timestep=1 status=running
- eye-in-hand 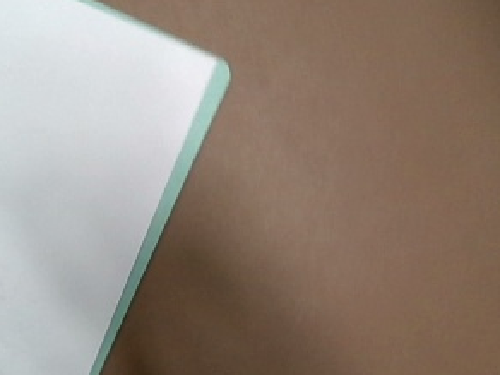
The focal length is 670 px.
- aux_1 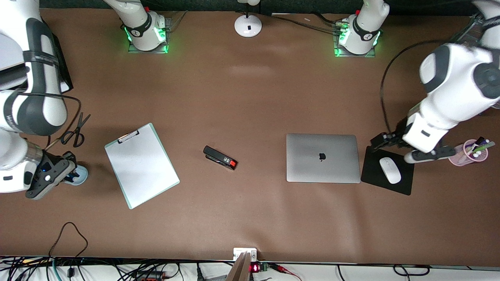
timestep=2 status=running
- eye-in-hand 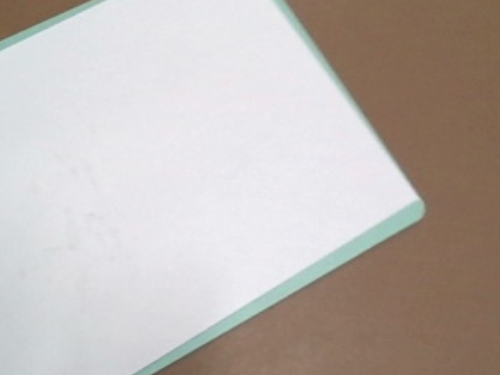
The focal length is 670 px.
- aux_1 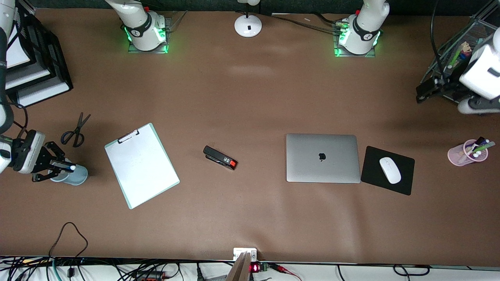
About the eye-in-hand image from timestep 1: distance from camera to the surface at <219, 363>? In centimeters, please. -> 38.0 centimetres
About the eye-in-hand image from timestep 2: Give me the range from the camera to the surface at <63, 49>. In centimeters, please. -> 40.8 centimetres
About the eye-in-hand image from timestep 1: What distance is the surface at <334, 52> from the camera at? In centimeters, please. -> 38.3 centimetres
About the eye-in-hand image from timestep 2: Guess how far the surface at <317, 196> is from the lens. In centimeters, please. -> 38.7 centimetres
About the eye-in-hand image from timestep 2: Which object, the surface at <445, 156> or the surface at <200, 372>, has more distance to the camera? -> the surface at <445, 156>
